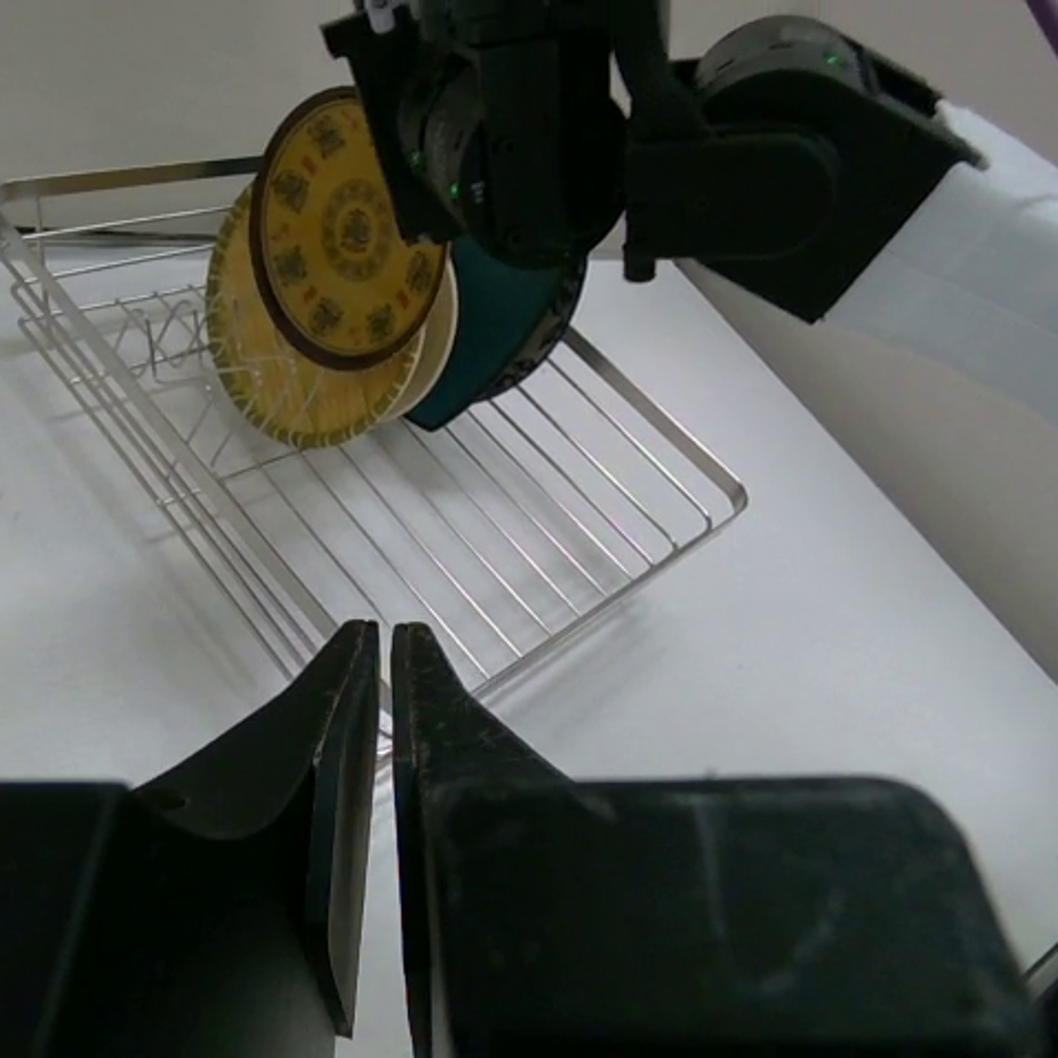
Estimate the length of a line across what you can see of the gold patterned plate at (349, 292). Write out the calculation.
Physical size ≈ 14.0 cm
Opposite edges: (273, 137), (398, 350)
Apparent size = √((398 − 273)² + (350 − 137)²) = 247 px
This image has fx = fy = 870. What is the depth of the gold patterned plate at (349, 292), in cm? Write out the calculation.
Distance = focal length × physical size / apparent size = 870 × 14.0 / 247 = 49.3 cm
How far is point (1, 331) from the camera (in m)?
0.56
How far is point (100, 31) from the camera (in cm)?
56.4
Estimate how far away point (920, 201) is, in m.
0.23
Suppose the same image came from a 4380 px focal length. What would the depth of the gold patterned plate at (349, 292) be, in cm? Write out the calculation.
Distance = focal length × physical size / apparent size = 4380 × 14.0 / 247 = 248.3 cm
